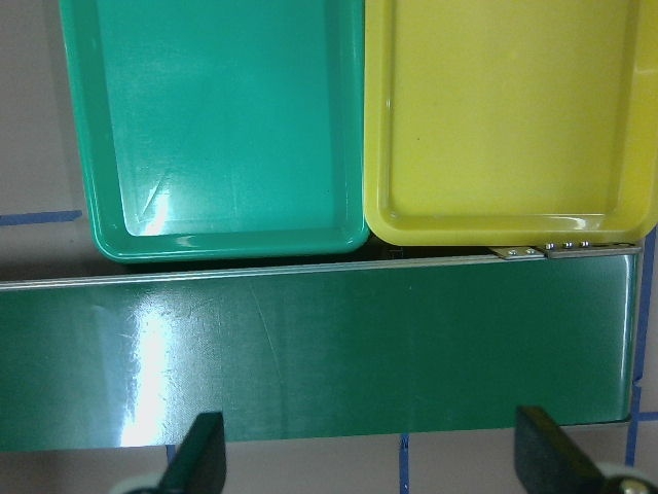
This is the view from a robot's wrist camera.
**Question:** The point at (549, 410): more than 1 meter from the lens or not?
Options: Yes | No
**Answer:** No

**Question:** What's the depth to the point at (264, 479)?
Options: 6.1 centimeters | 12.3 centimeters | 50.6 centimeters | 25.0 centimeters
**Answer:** 50.6 centimeters

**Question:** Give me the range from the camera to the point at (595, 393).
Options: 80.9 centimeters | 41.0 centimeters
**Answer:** 41.0 centimeters

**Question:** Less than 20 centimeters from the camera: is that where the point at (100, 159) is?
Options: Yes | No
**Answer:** No

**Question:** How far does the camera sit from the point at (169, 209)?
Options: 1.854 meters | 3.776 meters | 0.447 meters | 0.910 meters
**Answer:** 0.447 meters

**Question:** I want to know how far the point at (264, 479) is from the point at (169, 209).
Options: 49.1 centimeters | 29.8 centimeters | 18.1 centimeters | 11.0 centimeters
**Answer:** 29.8 centimeters

